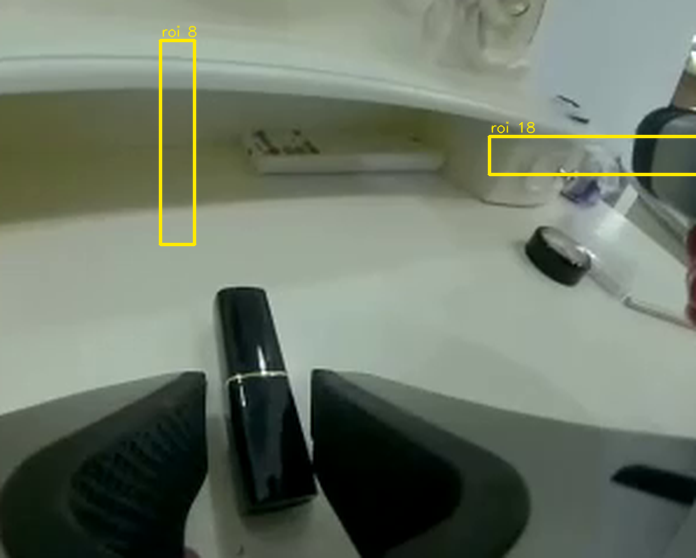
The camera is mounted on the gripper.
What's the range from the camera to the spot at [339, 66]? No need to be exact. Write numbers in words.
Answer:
One hundred fifty-five millimetres.
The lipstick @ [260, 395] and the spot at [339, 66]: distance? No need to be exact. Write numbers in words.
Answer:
One hundred fifty millimetres.
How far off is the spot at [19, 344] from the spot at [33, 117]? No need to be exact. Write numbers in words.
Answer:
One hundred fifty-six millimetres.
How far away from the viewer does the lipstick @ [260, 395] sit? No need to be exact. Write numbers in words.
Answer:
One hundred nine millimetres.
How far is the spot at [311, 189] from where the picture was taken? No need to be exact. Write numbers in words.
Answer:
Two hundred forty-one millimetres.
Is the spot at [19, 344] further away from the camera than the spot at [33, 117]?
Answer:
Nope.
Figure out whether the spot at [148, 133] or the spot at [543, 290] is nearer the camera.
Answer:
The spot at [148, 133].
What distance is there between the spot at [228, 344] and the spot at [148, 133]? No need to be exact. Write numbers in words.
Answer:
One hundred eighty-one millimetres.
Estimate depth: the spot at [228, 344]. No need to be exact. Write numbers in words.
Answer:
One hundred seventeen millimetres.
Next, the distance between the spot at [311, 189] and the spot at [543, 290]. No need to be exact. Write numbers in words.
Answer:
One hundred seventy-four millimetres.
